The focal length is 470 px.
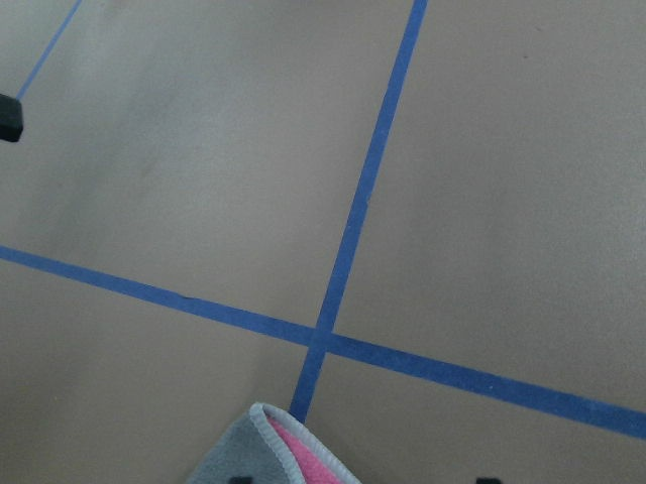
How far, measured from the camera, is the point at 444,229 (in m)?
0.244

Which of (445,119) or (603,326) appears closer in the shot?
(603,326)

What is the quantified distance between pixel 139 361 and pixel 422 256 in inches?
7.00

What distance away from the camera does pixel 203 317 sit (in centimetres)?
27.5

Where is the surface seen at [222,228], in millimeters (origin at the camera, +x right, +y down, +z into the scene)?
(-65, -8, 299)

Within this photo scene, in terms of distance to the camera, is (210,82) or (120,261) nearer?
(120,261)

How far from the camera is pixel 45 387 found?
0.975 feet

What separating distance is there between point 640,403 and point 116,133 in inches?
15.25

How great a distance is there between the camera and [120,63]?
1.392 feet

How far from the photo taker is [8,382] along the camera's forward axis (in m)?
0.311

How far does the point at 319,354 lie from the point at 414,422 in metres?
0.057

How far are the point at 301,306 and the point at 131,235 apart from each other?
14.7cm

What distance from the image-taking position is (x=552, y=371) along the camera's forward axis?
0.654 ft

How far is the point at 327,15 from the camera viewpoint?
0.348 metres

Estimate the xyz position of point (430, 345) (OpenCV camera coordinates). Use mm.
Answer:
(51, 50, 222)

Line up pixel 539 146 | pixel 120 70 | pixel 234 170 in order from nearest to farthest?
1. pixel 539 146
2. pixel 234 170
3. pixel 120 70

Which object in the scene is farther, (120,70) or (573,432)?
(120,70)

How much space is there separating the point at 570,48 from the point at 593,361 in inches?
6.87

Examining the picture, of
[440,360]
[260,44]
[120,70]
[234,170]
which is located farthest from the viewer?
[120,70]

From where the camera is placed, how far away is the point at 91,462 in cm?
26.3

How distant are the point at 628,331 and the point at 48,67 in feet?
1.755

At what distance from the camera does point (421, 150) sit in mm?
269

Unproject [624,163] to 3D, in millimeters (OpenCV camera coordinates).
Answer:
(146, -37, 225)
